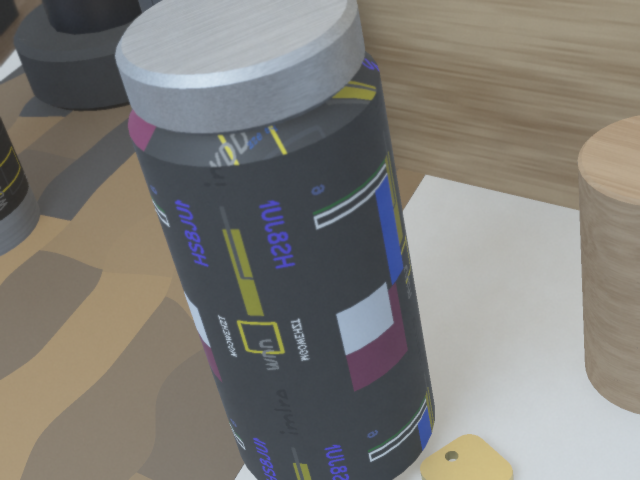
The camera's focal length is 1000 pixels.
Input: What is the depth value of the jar located at (x=285, y=228)?
Output: Approximately 226 mm.
Input: In this photo, does pixel (x=189, y=271) lie less than 100 mm from the point the shot was taken from?
Output: No.
Input: dist the jar located at (x=285, y=228) to pixel (x=312, y=350)?
Output: Approximately 38 mm.
Input: Find the distance between pixel (x=606, y=316) and the camera.
Output: Approximately 280 mm.
Input: From the camera's viewpoint, is pixel (x=314, y=283) closer in than pixel (x=569, y=171)?
Output: Yes.
Input: Calculate the distance from pixel (x=606, y=316) to pixel (x=189, y=271).
Output: Approximately 118 mm.
Input: For this image, determine the depth of pixel (x=515, y=122).
Output: Approximately 371 mm.
Input: please estimate depth for pixel (x=630, y=206)
Output: Approximately 251 mm.
